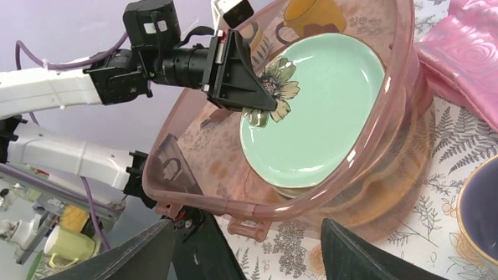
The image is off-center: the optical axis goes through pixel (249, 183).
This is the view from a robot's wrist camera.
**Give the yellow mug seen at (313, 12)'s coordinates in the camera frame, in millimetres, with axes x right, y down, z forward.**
(92, -245, 469)

